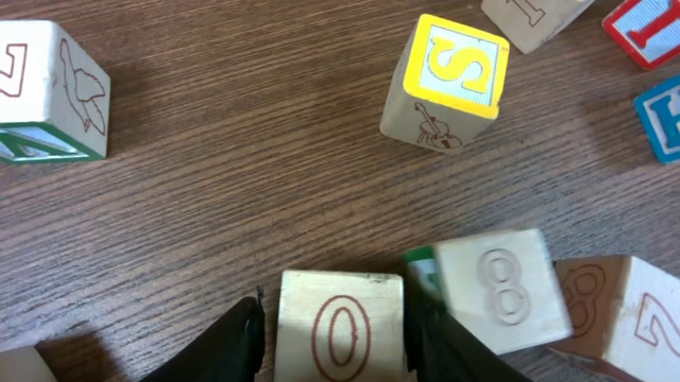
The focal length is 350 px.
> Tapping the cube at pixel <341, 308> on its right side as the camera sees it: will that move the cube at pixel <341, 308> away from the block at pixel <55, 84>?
No.
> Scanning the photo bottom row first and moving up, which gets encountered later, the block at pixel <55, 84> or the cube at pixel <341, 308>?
The block.
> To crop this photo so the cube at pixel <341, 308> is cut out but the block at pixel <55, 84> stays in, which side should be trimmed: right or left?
Right.
